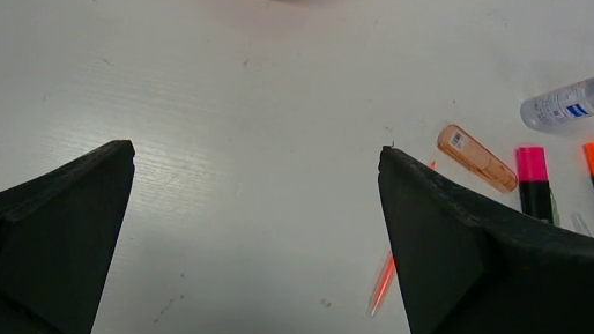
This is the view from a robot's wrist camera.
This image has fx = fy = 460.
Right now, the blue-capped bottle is 35.6cm from the gripper tips.
